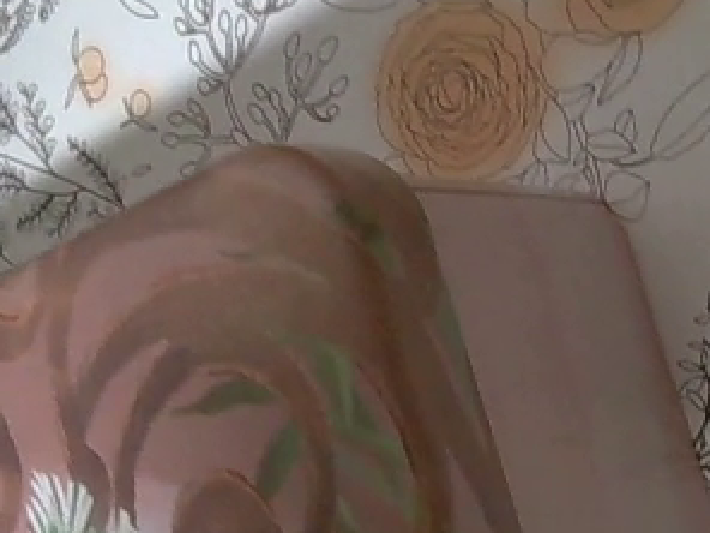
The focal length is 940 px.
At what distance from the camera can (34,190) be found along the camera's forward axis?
0.267m

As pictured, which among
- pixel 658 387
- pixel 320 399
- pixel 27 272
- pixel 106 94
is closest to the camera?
pixel 320 399

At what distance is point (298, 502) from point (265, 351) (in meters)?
0.017

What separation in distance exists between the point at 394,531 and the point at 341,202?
34 mm

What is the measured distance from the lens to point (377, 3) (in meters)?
0.198

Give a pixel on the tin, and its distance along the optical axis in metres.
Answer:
(233, 462), 0.109 metres

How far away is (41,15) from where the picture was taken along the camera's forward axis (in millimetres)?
262

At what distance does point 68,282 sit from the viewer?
0.125m

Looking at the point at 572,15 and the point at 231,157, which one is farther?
the point at 572,15

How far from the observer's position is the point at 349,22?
203mm

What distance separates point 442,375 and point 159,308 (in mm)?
36

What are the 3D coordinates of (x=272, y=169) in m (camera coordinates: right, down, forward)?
(-0.008, -0.010, 0.103)

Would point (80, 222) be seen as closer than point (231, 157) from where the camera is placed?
No

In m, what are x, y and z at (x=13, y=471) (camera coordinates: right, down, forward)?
(-0.045, 0.028, 0.135)

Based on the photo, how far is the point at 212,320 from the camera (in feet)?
0.361

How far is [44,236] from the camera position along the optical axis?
26.6cm

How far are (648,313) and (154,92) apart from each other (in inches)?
5.28

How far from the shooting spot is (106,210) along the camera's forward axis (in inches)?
9.88
